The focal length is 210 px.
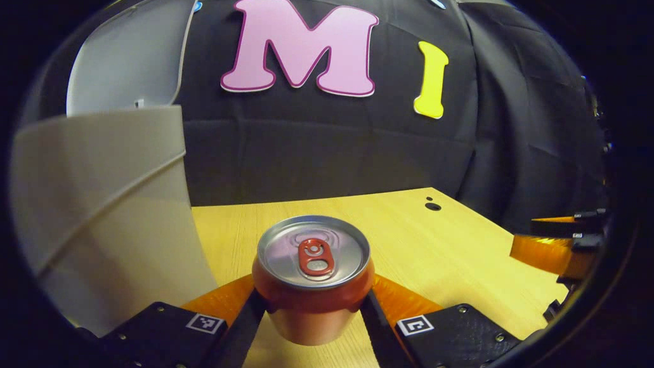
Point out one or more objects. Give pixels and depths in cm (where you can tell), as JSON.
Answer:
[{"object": "table", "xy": [464, 258], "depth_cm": 34.5}, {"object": "garbage bin", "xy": [109, 207]}]

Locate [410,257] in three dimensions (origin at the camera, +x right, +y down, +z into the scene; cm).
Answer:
(16.9, 16.6, 35.9)

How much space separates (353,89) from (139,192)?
46.9 cm

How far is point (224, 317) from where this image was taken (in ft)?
0.219

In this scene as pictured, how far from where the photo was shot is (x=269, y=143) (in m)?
0.441

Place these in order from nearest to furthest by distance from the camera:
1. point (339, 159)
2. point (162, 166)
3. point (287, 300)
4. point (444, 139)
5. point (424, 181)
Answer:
point (287, 300) → point (162, 166) → point (339, 159) → point (444, 139) → point (424, 181)

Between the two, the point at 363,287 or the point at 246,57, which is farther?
the point at 246,57

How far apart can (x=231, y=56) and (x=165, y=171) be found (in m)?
0.364

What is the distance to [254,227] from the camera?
16.70 inches

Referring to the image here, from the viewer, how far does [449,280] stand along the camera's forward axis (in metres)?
0.290

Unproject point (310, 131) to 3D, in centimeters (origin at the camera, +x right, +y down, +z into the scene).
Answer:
(-3.7, -13.9, 45.8)

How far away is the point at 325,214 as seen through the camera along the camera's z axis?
1.647ft

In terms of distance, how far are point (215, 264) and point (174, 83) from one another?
0.330 metres

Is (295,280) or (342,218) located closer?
(295,280)

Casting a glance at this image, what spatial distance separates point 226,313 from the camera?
0.234 feet

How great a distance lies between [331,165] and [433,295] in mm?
415

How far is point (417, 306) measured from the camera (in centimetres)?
8.0

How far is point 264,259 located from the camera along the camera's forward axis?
8.6 centimetres
